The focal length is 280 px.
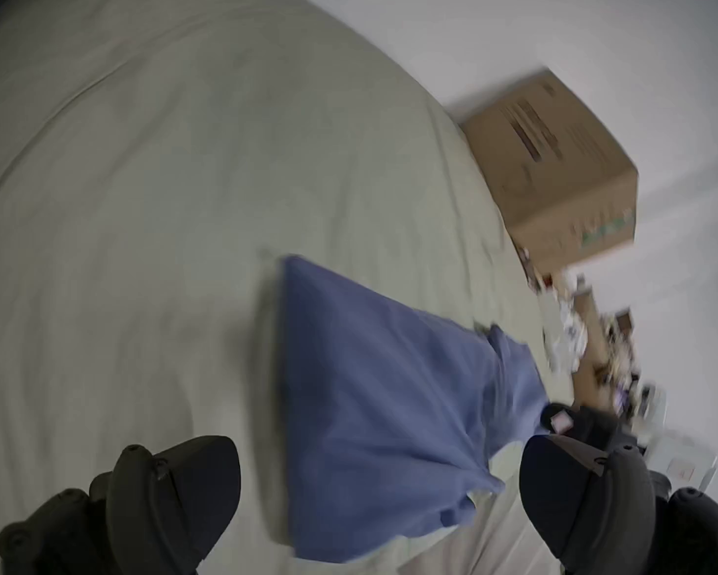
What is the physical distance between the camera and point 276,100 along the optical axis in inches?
8.91

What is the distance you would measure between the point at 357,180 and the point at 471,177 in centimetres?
48.1

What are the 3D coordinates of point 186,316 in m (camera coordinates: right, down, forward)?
(-0.082, 0.012, 0.117)

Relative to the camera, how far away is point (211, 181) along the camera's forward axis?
152 millimetres

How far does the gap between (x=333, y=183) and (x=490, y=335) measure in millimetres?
260

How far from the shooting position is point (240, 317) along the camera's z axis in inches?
5.37

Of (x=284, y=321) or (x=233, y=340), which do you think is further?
(x=284, y=321)

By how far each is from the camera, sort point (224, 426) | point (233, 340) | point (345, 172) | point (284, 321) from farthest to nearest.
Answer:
1. point (345, 172)
2. point (284, 321)
3. point (233, 340)
4. point (224, 426)

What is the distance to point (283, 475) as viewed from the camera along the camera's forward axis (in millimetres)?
116

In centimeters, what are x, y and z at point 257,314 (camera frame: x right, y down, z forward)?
(-5.5, 1.4, 14.4)

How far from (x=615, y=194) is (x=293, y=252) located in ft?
3.134

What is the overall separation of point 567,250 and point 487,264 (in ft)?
2.485

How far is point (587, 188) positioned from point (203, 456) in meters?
0.983

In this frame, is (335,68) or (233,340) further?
(335,68)

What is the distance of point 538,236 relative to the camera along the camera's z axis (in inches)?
32.25

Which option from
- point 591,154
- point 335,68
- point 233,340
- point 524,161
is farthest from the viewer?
point 524,161

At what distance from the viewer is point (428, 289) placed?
271mm

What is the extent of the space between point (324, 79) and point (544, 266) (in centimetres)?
110.6

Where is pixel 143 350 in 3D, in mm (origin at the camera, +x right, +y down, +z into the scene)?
(-95, 25, 97)

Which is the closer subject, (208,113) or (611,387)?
(208,113)

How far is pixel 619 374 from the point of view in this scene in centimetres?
120.6

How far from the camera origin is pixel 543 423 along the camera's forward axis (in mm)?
240

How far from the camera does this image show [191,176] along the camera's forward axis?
143 millimetres
